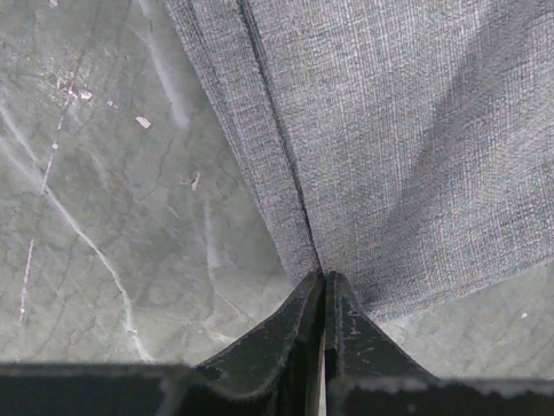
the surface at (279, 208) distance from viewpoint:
14 centimetres
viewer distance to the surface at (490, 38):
12 centimetres
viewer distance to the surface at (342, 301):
11 centimetres
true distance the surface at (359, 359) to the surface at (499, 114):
8 centimetres
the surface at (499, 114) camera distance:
13 centimetres
